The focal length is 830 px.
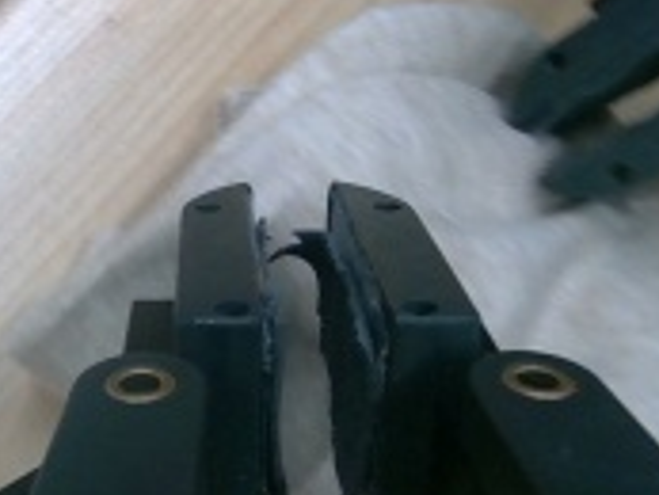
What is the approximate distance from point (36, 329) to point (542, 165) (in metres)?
0.08

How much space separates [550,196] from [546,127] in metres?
0.01

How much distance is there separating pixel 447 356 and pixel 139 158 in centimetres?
7.8

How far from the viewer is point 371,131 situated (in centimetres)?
11.6

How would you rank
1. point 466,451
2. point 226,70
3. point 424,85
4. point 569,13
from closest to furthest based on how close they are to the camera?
point 466,451 → point 424,85 → point 226,70 → point 569,13

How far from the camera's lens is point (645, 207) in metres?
0.14

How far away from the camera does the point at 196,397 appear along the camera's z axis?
6.6 centimetres

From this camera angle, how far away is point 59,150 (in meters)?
0.13

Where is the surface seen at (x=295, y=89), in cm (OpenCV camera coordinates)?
(-0.5, -2.2, 11.5)

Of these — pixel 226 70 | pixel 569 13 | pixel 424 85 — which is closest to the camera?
pixel 424 85

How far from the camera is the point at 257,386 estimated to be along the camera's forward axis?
0.07 meters

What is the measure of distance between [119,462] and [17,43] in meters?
0.10

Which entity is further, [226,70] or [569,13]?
[569,13]

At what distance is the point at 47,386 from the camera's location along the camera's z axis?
11.7cm

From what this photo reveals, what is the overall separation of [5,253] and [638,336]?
3.79 inches

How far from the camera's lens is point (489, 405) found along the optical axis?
6.8cm

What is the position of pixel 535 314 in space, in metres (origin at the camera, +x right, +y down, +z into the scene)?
(0.028, 0.009, 0.118)

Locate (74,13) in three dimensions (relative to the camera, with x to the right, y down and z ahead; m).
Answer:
(-0.045, -0.041, 0.142)

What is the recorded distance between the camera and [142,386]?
6.8cm

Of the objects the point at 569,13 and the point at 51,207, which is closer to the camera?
the point at 51,207

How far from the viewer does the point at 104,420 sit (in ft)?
0.21

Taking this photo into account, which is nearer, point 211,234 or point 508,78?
point 211,234
